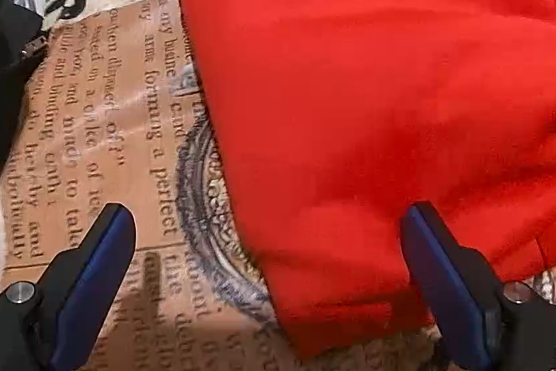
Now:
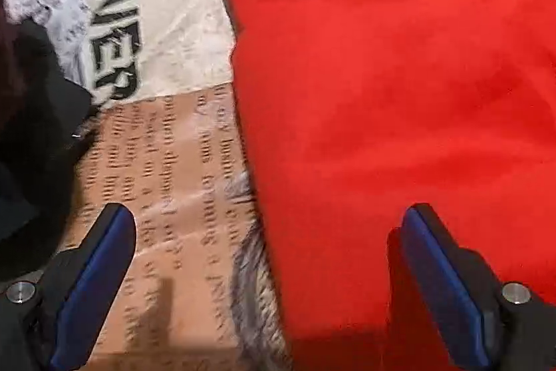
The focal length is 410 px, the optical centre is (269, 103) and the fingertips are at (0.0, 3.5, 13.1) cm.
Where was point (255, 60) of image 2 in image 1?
out of view
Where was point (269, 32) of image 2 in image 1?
out of view
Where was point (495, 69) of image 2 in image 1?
out of view
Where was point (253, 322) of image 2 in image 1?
[201, 213]
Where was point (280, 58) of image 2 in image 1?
out of view
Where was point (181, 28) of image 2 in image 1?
out of view
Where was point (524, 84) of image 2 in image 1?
out of view
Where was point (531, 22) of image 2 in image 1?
out of view
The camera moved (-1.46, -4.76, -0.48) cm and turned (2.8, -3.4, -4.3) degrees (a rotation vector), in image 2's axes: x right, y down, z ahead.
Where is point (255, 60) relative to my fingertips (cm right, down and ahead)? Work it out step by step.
Same point in image 1: out of view, so can't triangulate
Depth by eye ≈ 19.4 cm
Right of the camera = (x − centre x) × depth / focal length = (255 − 269) × 19.4 / 410 = -0.7 cm
Down from the camera = (y − centre y) × depth / focal length = (60 − 103) × 19.4 / 410 = -2.0 cm
Offset = (right, down, depth) − fingertips = (-0.7, -2.0, 19.4) − (0.0, 3.5, 13.1) = (-0.7, -5.5, 6.3) cm
Between the fingers? no
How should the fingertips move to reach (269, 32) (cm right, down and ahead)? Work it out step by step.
Same point in image 1: out of view, so can't triangulate
Depth by eye ≈ 19.9 cm
Right of the camera = (x − centre x) × depth / focal length = (269 − 269) × 19.9 / 410 = 0.0 cm
Down from the camera = (y − centre y) × depth / focal length = (32 − 103) × 19.9 / 410 = -3.4 cm
Offset = (right, down, depth) − fingertips = (0.0, -3.4, 19.9) − (0.0, 3.5, 13.1) = (0.0, -6.9, 6.8) cm
Between the fingers? no
